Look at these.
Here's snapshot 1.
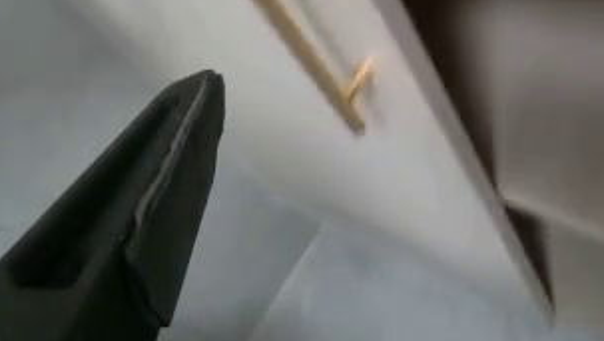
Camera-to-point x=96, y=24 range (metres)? 0.647
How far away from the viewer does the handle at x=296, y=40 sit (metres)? 0.331
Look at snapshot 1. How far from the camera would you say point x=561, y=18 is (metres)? 0.529
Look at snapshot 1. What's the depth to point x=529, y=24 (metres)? 0.543
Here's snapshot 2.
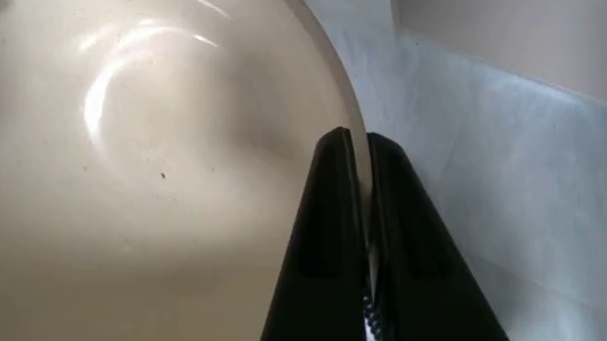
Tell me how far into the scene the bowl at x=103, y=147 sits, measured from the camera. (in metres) 0.172
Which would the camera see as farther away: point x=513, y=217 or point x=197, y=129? point x=513, y=217
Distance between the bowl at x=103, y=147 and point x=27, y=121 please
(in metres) 0.027
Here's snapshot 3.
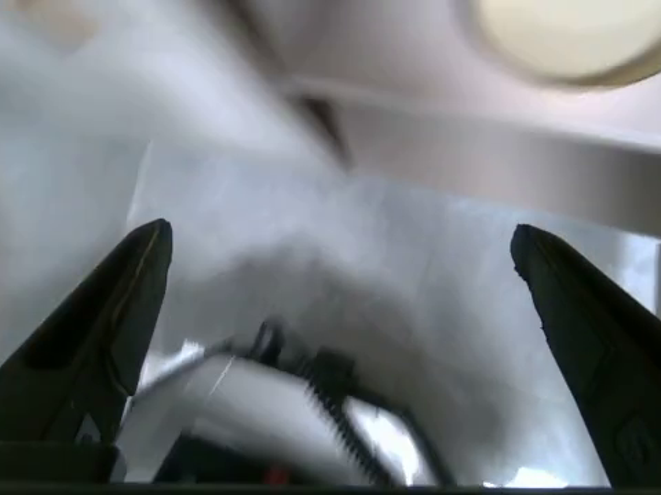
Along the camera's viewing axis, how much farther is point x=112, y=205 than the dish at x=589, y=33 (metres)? 0.513
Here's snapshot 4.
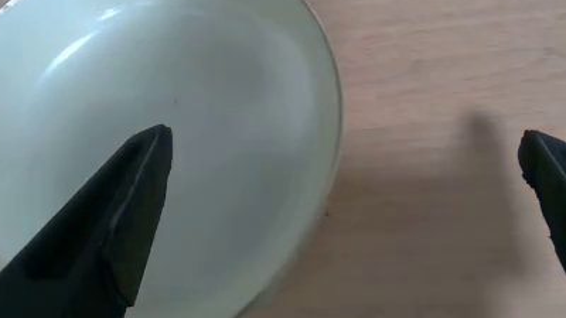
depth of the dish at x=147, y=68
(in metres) 0.180
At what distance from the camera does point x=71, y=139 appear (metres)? 0.176
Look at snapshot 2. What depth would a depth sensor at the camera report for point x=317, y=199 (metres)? 0.097
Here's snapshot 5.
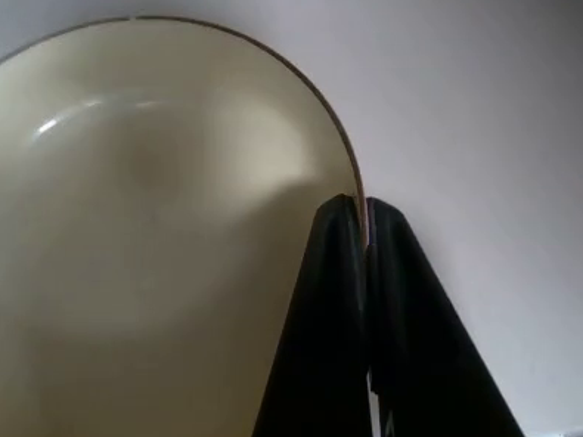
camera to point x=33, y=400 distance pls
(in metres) 0.144
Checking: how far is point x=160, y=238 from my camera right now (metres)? 0.152
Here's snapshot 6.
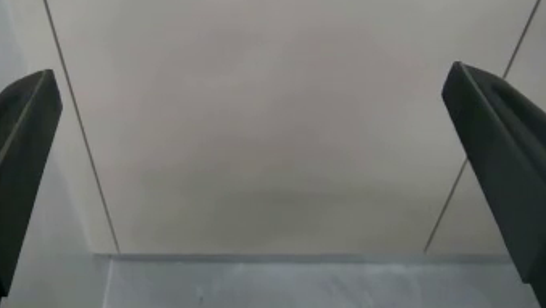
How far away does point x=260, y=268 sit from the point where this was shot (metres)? 0.755
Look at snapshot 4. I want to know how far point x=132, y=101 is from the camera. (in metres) 0.176
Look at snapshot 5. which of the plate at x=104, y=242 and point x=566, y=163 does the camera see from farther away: plate at x=104, y=242
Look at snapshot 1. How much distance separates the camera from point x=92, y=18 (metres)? 0.642
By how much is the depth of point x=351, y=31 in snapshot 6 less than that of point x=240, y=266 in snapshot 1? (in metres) 0.513
